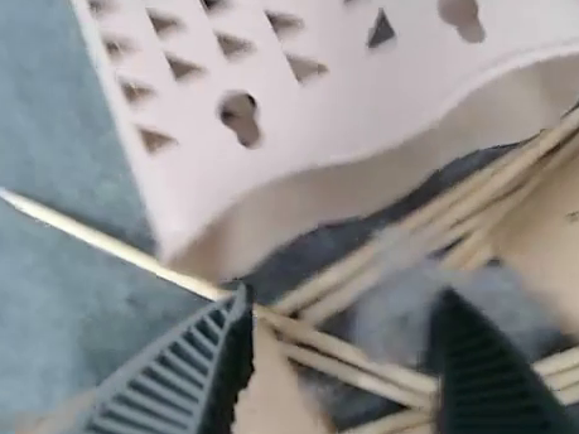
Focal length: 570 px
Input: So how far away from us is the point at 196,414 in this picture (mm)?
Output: Around 92 millimetres.
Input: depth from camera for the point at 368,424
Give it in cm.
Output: Around 18.4 centimetres.
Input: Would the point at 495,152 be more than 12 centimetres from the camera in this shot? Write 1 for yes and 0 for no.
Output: 1
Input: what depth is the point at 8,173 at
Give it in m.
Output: Estimated at 0.215 metres.
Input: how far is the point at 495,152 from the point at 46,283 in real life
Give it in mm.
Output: It's about 164 millimetres.
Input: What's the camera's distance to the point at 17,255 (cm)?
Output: Estimated at 21.5 centimetres.
